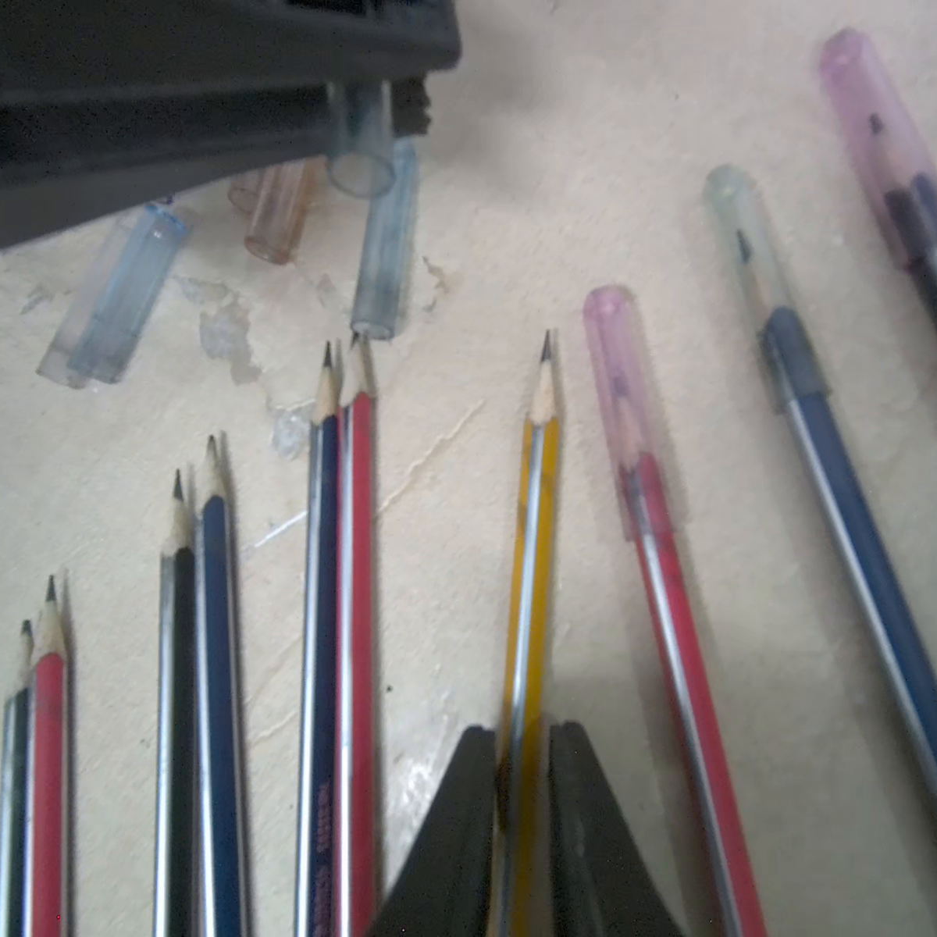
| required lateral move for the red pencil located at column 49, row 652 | left |
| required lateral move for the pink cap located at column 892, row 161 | right |
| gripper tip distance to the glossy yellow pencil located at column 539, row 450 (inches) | 2.2 |
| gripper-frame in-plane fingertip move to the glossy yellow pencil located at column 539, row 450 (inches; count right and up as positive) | [0.1, 1.7] |
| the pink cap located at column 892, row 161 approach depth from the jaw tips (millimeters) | 50 |
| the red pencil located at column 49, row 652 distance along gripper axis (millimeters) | 32 |
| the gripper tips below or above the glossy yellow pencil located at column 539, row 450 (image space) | below |
